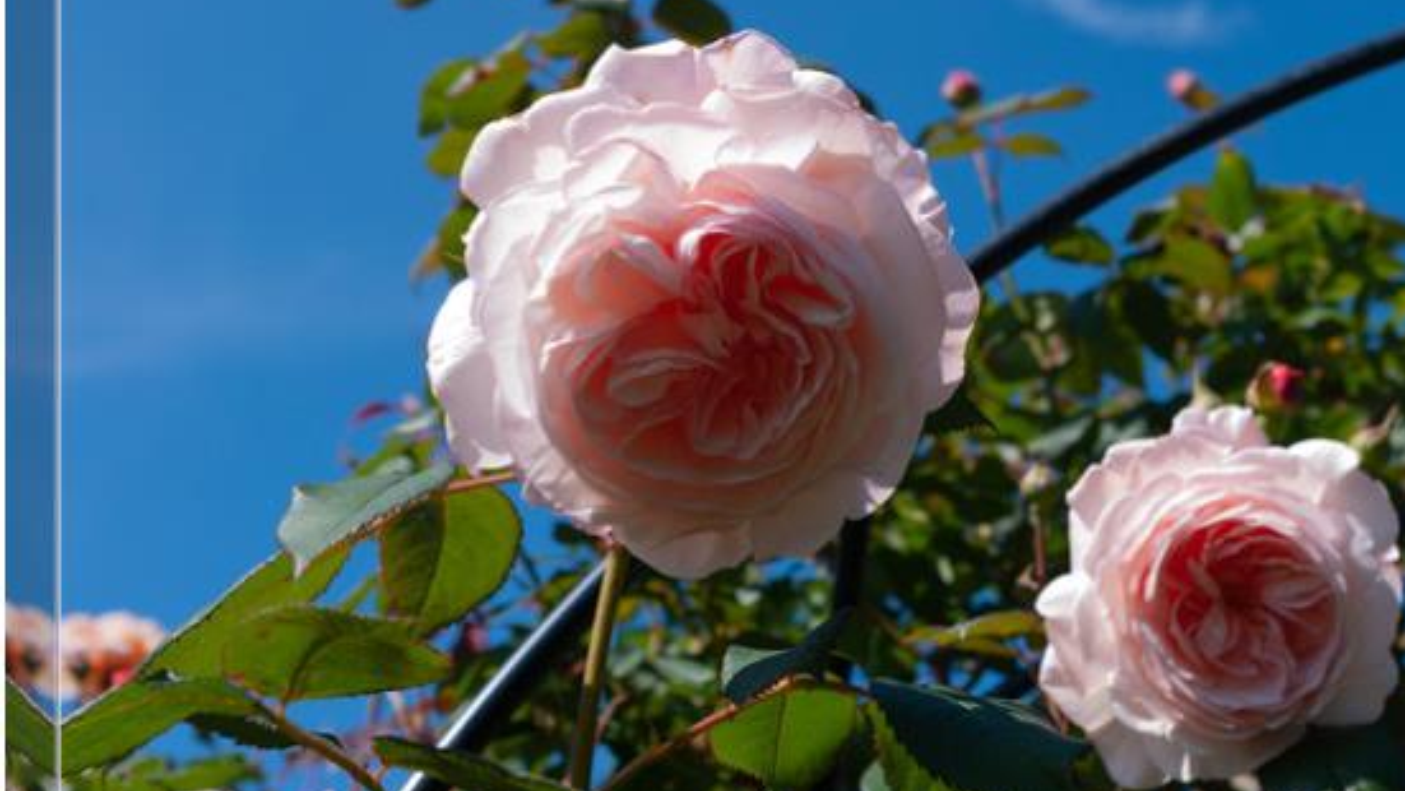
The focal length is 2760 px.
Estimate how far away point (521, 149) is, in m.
0.506
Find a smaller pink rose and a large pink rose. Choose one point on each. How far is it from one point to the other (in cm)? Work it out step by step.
Smaller pink rose: at (1220, 600), depth ≈ 70.9 cm
Large pink rose: at (699, 307), depth ≈ 49.4 cm
Difference in the image plane ≈ 14.5 cm
Depth difference = 70.9 − 49.4 = 21.5 cm
Distance = √(difference in the image plane² + depth difference²) = √(14.5² + 21.5²) = 25.9 cm
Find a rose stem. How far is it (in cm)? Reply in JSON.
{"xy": [595, 672], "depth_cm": 55.0}
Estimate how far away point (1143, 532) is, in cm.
69.4
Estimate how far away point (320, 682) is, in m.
0.557
